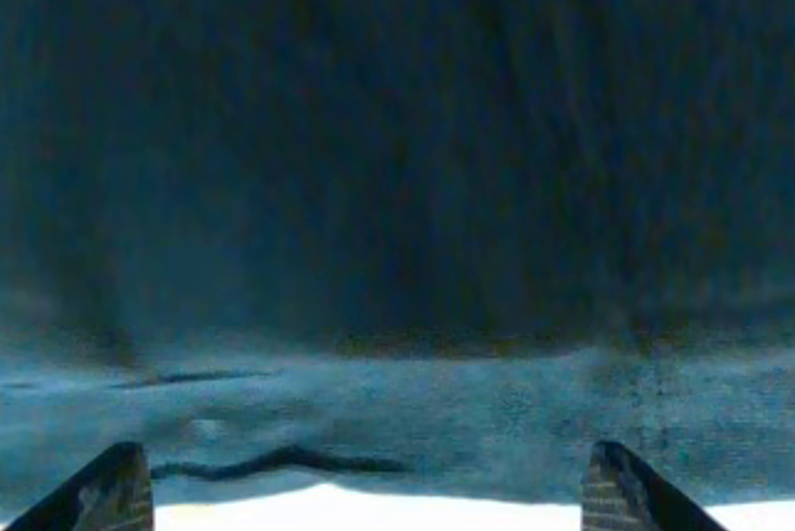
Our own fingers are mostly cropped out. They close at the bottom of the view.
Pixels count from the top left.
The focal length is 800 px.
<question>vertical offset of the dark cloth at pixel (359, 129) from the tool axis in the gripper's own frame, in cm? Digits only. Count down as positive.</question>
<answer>-3.5</answer>
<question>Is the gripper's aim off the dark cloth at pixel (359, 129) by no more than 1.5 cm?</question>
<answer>nope</answer>
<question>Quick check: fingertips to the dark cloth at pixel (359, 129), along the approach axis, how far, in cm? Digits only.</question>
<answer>3.6</answer>
